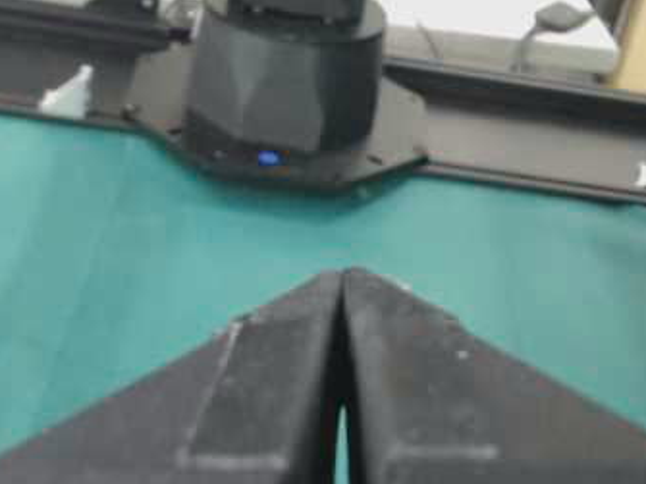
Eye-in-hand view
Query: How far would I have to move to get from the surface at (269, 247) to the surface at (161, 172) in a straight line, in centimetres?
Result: Approx. 9.5 cm.
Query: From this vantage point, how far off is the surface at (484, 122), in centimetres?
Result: Approx. 90.4 cm.
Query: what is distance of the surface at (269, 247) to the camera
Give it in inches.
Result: Approx. 28.0 in.
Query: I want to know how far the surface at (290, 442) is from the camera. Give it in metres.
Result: Approx. 0.100 m.
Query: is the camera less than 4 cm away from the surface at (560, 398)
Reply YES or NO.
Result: NO.
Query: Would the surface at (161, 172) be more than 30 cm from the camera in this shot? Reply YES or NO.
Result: YES.
